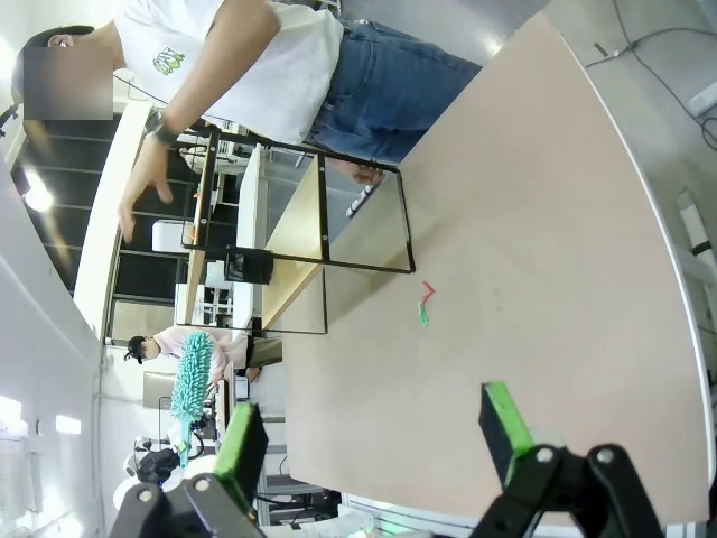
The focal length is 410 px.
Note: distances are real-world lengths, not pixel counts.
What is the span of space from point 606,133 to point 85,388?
5.841 metres

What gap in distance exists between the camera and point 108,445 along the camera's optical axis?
15.886ft

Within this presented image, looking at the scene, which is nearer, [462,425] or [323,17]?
[462,425]

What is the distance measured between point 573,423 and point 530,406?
6.1 cm

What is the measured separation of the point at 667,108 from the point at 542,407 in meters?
1.143

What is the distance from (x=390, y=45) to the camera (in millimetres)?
709

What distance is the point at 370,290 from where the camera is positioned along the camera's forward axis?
2.569 ft

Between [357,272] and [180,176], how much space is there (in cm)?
642.8

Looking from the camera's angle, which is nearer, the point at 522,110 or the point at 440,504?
the point at 522,110

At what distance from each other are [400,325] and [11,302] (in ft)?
11.029

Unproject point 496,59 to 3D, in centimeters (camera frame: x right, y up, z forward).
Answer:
(19.4, 30.5, 48.6)

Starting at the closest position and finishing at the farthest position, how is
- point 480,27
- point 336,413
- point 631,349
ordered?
point 631,349
point 336,413
point 480,27

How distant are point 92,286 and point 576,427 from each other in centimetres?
641.5

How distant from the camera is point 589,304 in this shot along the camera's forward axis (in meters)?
0.349

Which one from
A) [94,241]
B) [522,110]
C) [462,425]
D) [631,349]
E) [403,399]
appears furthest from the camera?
[94,241]

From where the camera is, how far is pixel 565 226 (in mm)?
385

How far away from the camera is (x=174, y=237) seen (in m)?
0.637

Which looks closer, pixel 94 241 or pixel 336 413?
pixel 336 413

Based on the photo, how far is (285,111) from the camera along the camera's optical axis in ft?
2.440

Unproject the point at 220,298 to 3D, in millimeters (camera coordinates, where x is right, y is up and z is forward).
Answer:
(-1864, -290, 5181)

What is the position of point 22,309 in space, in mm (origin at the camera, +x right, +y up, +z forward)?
(-2918, -285, 2608)

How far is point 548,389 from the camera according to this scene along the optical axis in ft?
1.256

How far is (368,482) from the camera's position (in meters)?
0.717
